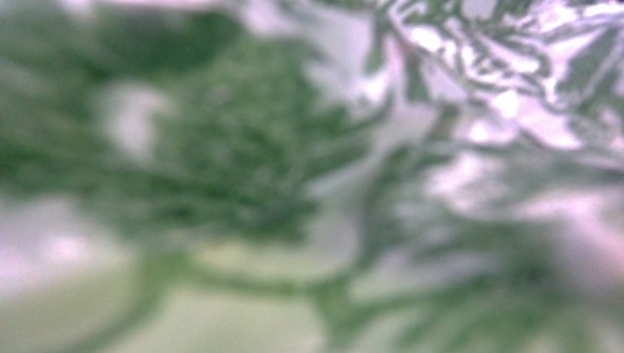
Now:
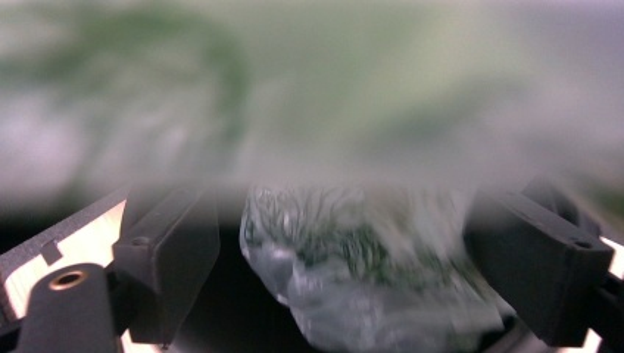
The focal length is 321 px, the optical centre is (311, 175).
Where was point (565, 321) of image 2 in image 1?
out of view
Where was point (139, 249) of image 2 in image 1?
moved
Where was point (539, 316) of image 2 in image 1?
on the gripper
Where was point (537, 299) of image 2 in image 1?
on the gripper
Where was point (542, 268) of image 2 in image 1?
on the gripper
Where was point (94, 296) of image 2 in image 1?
on the gripper
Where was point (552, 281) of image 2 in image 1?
on the gripper
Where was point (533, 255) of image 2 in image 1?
on the gripper
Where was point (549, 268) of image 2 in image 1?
on the gripper
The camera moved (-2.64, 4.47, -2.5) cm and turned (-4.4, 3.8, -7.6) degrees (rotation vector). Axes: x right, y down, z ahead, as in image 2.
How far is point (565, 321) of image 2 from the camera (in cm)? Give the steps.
Match in image 1: out of view, so can't triangulate
Depth by eye ≈ 7.2 cm
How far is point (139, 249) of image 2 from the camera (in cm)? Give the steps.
Match in image 1: it moved, so can't triangulate
Depth by eye ≈ 6.7 cm
